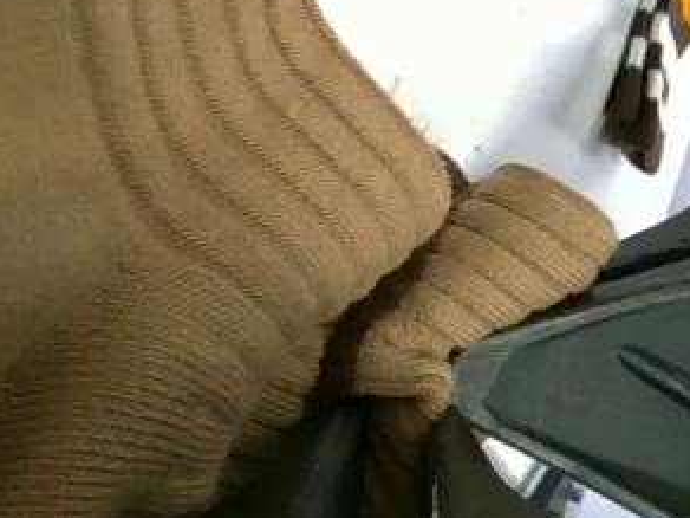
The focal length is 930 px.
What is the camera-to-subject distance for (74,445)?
0.09 metres

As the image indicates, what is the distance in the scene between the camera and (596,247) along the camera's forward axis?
0.15 meters

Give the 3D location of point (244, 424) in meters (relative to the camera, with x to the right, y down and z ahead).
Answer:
(-0.012, 0.021, 0.116)

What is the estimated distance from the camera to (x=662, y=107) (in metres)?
0.36

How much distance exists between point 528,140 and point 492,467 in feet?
0.51

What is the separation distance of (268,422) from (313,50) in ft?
0.16

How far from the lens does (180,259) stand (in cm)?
10.6

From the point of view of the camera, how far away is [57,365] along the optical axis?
9.6 cm

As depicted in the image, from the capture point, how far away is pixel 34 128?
0.09 metres

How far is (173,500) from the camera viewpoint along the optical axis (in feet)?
0.35

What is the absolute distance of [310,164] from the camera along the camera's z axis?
11.8cm

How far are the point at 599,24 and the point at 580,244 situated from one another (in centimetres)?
15.3

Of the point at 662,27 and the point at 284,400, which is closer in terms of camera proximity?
the point at 284,400

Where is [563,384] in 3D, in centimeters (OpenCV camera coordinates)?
(3.8, 2.2, 15.7)

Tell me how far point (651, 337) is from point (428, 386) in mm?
50

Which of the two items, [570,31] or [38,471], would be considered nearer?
[38,471]

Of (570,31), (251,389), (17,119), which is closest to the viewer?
(17,119)

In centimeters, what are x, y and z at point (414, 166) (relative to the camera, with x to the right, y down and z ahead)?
(1.0, -1.3, 12.9)

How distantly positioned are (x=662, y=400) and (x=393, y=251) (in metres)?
0.07

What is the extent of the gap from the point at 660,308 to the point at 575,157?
158 mm

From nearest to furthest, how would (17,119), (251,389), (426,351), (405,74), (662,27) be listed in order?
(17,119), (251,389), (426,351), (405,74), (662,27)

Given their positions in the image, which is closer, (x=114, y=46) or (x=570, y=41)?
(x=114, y=46)

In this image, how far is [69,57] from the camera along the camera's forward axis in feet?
0.29
